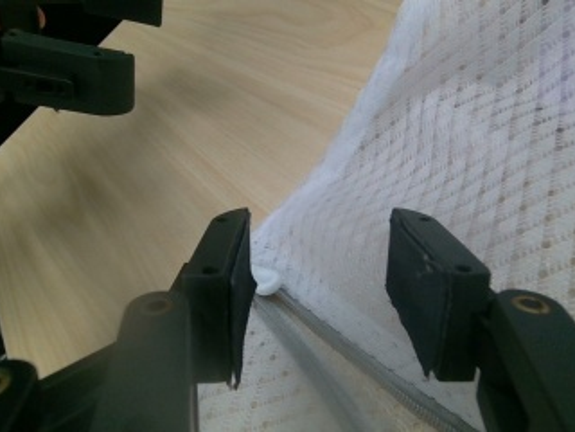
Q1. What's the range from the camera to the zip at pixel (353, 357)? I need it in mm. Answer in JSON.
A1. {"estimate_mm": 126}

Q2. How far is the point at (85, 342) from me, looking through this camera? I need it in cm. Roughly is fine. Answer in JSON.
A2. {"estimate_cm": 18}

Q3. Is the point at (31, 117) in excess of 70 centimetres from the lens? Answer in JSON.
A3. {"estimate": false}

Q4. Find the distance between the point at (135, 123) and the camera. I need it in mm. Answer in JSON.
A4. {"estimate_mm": 250}

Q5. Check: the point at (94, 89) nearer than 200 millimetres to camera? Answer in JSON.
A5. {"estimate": true}

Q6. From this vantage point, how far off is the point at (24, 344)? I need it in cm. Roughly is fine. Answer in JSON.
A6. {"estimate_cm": 20}

